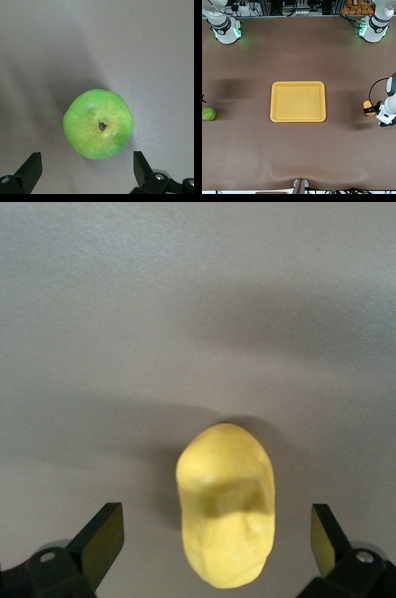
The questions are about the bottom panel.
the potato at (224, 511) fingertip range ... 1 inch
